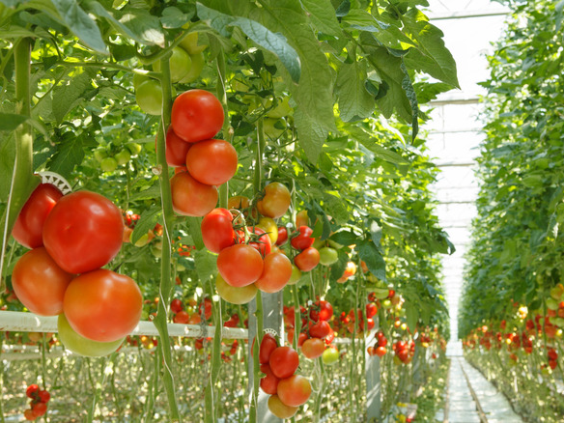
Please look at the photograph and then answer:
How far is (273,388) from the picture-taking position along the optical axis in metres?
1.05

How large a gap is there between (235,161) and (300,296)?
304 cm

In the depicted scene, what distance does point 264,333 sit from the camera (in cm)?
114

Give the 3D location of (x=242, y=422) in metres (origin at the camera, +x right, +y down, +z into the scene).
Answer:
(-0.17, 0.92, 2.24)

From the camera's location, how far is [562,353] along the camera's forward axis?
397 cm

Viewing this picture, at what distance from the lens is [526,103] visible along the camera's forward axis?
2821 mm

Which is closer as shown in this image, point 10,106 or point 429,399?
point 10,106

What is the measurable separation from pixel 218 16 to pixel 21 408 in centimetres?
703

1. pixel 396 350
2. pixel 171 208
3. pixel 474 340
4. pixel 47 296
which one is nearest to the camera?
pixel 47 296

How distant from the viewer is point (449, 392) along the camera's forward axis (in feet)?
38.1

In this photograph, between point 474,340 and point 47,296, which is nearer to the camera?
point 47,296

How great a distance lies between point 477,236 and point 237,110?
7.88 m

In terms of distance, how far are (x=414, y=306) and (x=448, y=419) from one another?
4.85 meters

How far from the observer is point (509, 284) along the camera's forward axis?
4.20 meters

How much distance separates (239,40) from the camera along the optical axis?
584mm

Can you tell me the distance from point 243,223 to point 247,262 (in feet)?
0.26

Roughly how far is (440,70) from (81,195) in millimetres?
503

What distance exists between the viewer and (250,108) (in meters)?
1.03

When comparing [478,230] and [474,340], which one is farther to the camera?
[474,340]

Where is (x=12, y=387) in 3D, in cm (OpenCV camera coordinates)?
(-367, 240, 704)

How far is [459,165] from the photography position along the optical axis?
12436 millimetres

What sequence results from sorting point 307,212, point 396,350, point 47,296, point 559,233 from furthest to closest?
point 396,350 → point 559,233 → point 307,212 → point 47,296

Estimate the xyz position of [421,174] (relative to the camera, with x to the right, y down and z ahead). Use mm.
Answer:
(867, -231, 3169)
